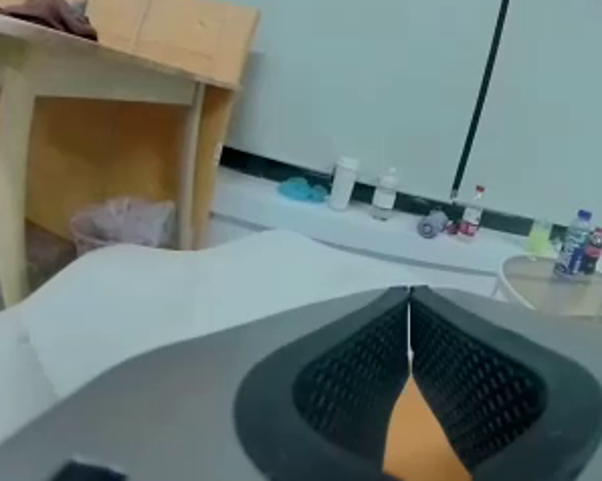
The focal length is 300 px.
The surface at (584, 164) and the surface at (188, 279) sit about 1594 millimetres from each other.
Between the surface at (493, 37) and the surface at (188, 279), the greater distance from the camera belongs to the surface at (493, 37).
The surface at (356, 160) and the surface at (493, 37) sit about 795 millimetres from each other.
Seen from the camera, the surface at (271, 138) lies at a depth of 1181 millimetres.
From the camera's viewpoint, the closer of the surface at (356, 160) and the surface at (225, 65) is the surface at (225, 65).
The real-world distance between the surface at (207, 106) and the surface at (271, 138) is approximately 299 millimetres.
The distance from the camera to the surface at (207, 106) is 958 millimetres.
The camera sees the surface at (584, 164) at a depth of 1001 millimetres.
